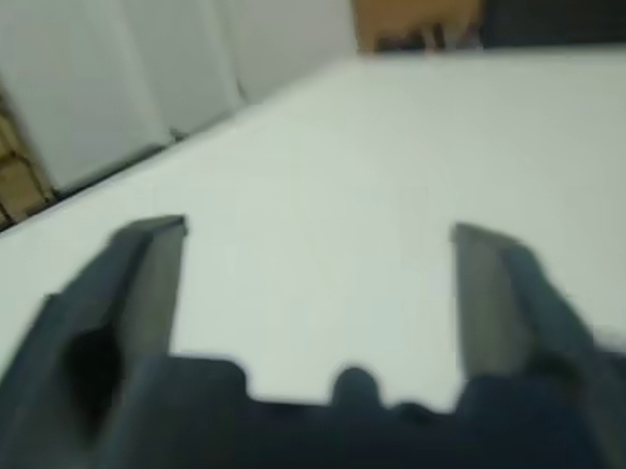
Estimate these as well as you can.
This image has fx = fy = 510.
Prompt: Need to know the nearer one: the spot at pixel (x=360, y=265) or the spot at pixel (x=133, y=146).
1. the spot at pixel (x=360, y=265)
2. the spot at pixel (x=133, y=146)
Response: 1

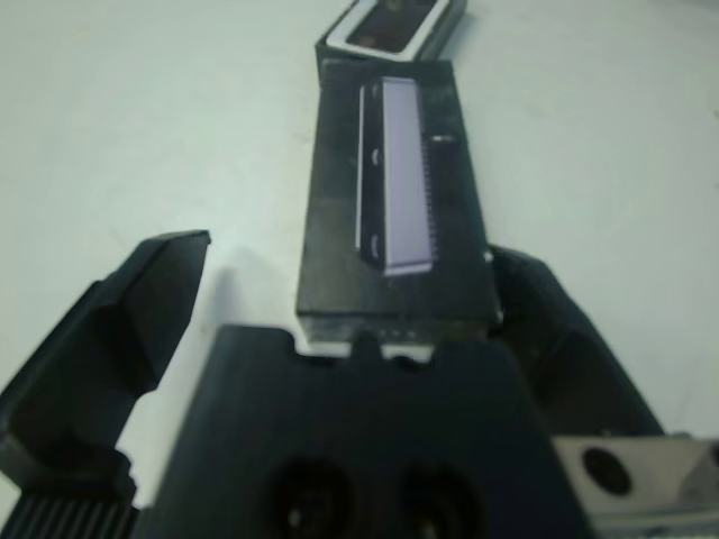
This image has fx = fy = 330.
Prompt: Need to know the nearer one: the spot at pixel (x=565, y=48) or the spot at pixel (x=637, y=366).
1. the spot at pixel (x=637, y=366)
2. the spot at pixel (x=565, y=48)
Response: 1

